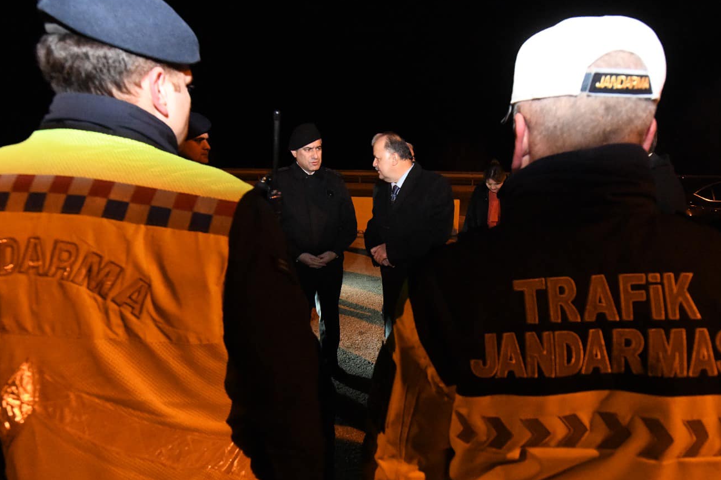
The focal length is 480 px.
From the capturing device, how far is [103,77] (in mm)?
1255

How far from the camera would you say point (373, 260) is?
4571 mm

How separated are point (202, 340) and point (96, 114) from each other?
1.99 ft

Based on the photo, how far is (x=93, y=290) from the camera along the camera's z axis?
3.69ft

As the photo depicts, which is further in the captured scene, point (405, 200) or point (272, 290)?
point (405, 200)

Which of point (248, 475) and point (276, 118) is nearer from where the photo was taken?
point (248, 475)

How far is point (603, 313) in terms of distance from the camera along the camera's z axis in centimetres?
104

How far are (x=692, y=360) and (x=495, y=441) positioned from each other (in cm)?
47

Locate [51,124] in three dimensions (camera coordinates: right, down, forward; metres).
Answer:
(-0.77, -0.29, 1.27)

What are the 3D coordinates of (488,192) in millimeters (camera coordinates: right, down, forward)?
(1562, -576, 5811)

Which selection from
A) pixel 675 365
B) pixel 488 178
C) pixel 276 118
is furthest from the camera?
pixel 488 178

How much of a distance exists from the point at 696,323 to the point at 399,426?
744mm

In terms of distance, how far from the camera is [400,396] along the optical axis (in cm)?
125

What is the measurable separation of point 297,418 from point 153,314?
435 mm

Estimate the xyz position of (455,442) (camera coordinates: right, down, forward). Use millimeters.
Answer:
(237, 503, 1165)

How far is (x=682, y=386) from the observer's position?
1005 mm

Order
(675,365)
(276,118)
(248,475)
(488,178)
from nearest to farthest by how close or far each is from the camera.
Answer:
1. (675,365)
2. (248,475)
3. (276,118)
4. (488,178)

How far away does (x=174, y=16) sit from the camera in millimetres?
1334

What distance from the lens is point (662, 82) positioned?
3.89 ft

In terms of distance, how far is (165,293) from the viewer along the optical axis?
111cm

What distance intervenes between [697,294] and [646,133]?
41cm

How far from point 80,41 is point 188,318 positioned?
0.73m

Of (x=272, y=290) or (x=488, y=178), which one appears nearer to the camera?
(x=272, y=290)
